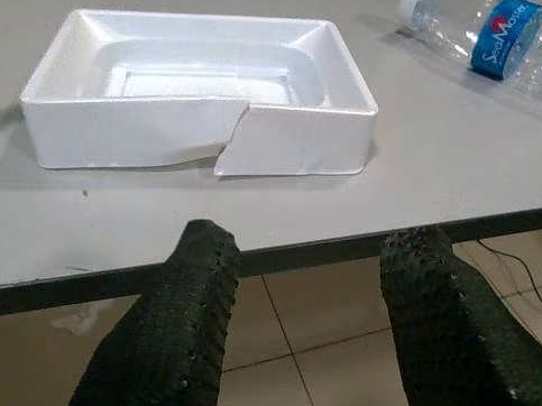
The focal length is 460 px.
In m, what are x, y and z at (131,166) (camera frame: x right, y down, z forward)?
(-0.063, -0.016, 0.207)

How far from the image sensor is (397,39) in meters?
0.34

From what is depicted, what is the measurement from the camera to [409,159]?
0.23m

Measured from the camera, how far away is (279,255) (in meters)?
0.18

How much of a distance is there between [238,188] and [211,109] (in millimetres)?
37

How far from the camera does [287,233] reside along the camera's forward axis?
0.19m

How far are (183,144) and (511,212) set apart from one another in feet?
0.51

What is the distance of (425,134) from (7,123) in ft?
0.71

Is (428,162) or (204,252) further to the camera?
(428,162)

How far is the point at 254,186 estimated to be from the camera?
20.6 centimetres

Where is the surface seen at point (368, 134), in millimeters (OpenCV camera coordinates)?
(45, -32, 212)

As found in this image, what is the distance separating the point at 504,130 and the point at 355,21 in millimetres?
151

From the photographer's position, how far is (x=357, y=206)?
203 mm

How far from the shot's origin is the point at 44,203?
18.7cm

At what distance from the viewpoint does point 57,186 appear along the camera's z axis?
0.19m

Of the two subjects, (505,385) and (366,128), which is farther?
(366,128)

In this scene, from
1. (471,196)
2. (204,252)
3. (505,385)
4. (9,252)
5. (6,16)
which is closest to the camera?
(505,385)

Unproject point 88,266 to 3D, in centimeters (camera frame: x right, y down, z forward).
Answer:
(-6.7, 2.3, 16.7)

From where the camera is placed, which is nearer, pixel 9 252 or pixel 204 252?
pixel 204 252

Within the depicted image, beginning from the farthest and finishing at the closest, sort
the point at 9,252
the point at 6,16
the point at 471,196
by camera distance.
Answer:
the point at 6,16 → the point at 471,196 → the point at 9,252

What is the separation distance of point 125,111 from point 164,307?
0.14 metres

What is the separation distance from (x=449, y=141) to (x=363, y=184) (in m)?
0.07

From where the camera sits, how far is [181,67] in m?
0.27
